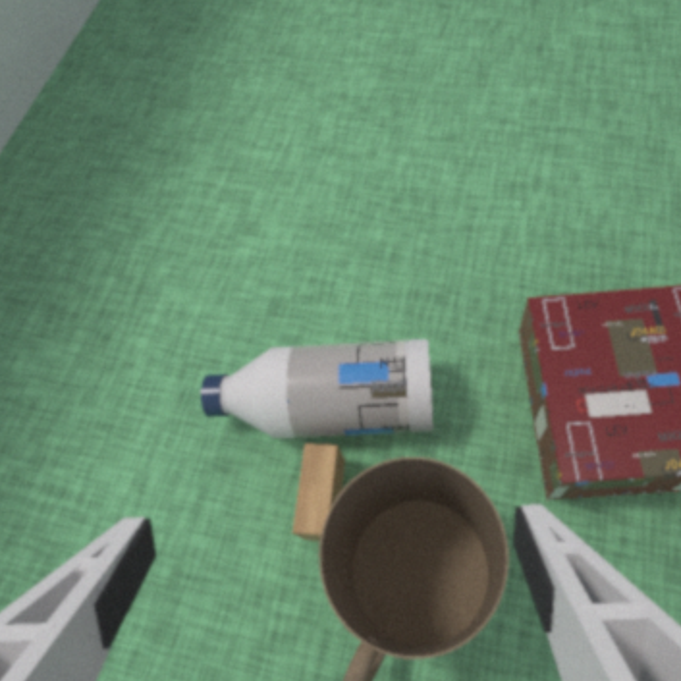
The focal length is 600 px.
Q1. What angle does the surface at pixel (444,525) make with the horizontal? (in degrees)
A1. 0°

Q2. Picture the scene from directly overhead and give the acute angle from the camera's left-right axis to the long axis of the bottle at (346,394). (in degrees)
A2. 1°

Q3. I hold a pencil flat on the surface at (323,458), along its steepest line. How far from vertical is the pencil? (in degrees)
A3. 90°

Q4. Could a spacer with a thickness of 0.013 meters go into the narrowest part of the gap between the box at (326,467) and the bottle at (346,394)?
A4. no

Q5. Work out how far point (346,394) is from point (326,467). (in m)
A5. 0.049 meters

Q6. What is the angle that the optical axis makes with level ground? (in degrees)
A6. 64°

